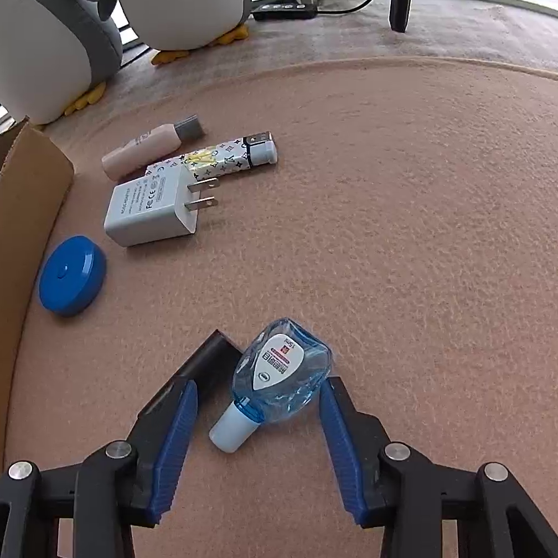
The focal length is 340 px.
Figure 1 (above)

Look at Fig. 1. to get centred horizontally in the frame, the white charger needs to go right.
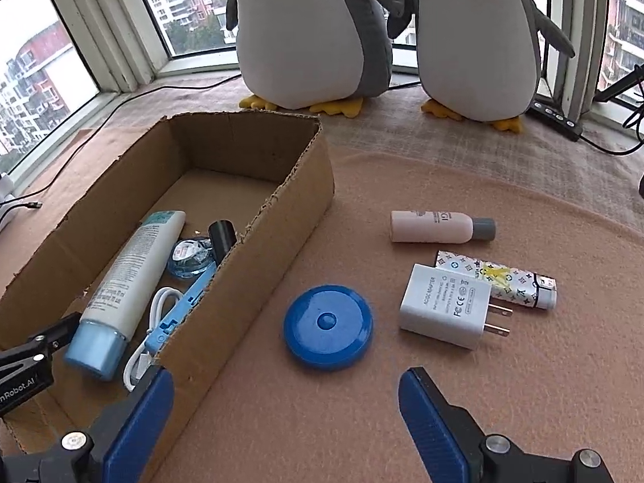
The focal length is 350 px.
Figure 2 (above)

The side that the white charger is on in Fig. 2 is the right.
